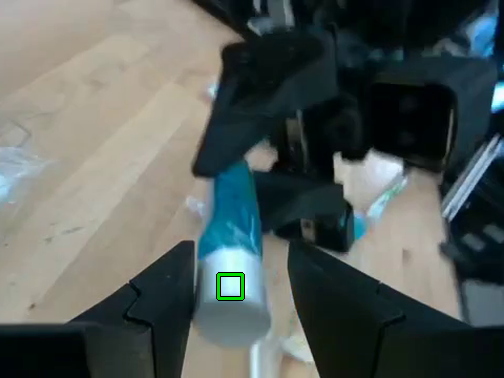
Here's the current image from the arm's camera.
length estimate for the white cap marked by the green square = 2.9 cm
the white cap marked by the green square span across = 1.9 cm
